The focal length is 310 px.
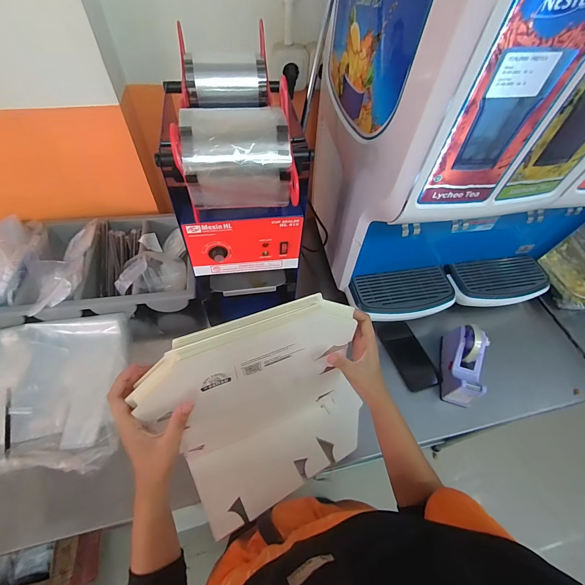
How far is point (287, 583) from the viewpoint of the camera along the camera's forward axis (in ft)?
0.887

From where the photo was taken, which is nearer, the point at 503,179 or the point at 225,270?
the point at 503,179

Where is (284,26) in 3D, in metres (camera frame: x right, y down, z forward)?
(-0.018, -0.583, 0.686)

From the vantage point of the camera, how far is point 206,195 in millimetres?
409

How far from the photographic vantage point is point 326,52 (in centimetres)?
64.0

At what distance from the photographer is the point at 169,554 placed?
354 mm

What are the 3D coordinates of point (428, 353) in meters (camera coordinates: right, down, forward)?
(0.375, 0.166, 0.852)

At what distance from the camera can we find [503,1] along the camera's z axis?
268 millimetres

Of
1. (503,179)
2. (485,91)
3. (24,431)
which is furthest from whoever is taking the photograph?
(24,431)

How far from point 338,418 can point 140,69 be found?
34.20 inches

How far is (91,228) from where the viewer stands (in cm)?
78.4

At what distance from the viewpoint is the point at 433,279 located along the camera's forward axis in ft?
2.541

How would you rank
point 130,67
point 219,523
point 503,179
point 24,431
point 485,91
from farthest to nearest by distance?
point 130,67
point 24,431
point 219,523
point 503,179
point 485,91

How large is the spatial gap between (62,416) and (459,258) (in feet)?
3.190

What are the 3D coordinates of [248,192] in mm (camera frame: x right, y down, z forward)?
(-59, -134, 416)

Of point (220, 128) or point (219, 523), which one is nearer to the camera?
point (220, 128)

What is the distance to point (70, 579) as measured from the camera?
867 millimetres

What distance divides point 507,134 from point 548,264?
0.764 m

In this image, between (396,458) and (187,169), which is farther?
(396,458)

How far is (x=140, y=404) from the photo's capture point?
35.4 cm

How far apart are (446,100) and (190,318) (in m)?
0.695

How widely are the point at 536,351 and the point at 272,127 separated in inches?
33.56

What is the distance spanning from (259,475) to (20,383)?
51.9 centimetres
